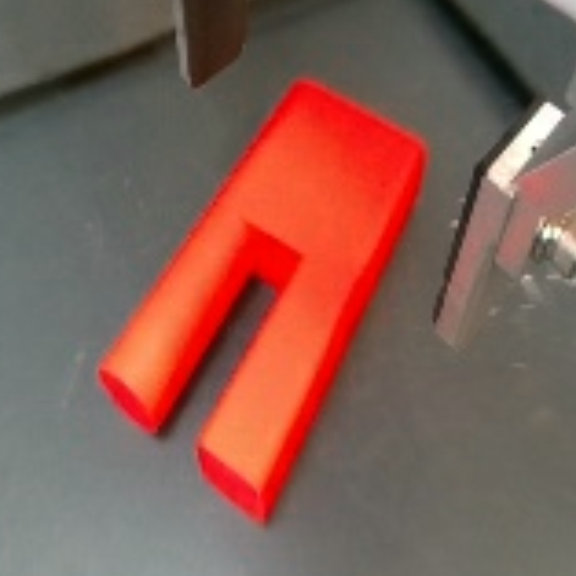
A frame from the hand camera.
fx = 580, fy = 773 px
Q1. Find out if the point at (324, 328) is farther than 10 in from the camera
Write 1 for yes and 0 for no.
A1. 0

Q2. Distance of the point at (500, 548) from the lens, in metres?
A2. Approx. 0.147 m.

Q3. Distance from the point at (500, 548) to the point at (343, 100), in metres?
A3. Approx. 0.113 m.

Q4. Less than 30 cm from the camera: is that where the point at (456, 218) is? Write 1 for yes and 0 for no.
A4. 1

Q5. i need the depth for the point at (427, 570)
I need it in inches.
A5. Approx. 5.7 in.

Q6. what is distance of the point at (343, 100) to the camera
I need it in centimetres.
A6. Approx. 19.1 cm.

